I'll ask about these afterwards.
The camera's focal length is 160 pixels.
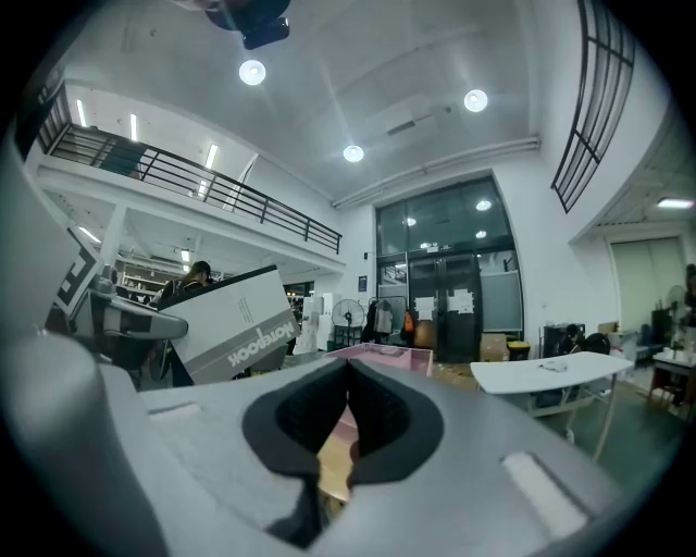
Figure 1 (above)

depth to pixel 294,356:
392 centimetres
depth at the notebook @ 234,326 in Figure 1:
20 centimetres
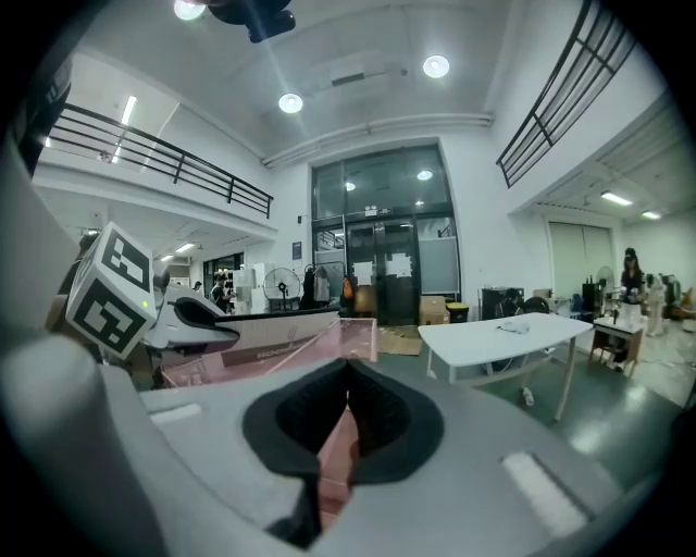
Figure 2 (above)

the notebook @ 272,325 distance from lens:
21 centimetres
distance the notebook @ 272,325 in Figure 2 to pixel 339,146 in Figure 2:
486 centimetres
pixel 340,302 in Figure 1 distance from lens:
403 centimetres
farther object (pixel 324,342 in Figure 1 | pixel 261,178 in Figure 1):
pixel 324,342 in Figure 1
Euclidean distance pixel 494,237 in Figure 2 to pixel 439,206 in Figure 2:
136 centimetres
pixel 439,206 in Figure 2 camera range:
327 centimetres
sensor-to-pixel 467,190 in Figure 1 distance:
340 centimetres
